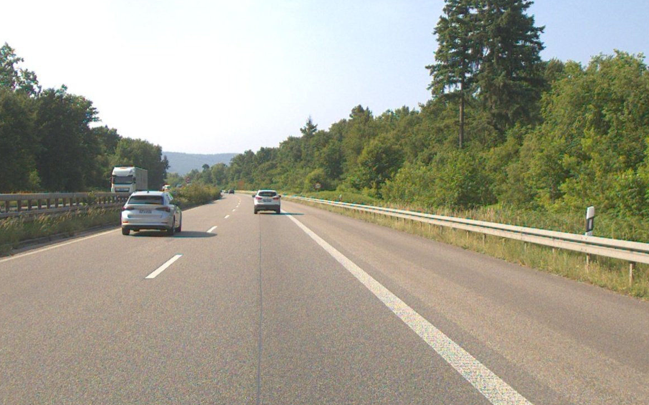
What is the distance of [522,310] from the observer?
481 inches

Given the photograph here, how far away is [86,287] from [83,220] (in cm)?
2124

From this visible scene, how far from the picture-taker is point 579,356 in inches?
348

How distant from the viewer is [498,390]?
23.7 feet

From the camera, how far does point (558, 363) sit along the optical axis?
28.2 feet

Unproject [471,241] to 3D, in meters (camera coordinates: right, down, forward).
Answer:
(4.24, 1.07, 26.04)

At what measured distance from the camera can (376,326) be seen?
10.6 meters

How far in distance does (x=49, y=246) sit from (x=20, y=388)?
18.6m

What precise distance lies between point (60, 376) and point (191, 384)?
1.14m

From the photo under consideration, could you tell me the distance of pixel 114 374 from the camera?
24.8 ft

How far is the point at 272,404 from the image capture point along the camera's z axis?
659cm

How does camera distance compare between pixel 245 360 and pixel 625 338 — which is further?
pixel 625 338

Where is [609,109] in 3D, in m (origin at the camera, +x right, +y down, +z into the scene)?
(16.34, -5.10, 52.22)

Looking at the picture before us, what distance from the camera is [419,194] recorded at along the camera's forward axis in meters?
66.7

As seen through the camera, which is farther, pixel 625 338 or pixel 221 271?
pixel 221 271

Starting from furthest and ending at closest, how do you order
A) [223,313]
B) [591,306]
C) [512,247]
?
[512,247]
[591,306]
[223,313]

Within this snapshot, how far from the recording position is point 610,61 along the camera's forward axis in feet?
175

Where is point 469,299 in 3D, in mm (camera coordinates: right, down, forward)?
(2150, 1373, 13517)

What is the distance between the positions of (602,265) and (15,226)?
1554 centimetres

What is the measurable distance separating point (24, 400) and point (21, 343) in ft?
8.42

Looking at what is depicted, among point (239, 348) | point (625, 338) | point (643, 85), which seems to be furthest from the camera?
point (643, 85)

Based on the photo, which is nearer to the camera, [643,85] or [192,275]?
[192,275]

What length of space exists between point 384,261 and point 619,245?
20.4 feet
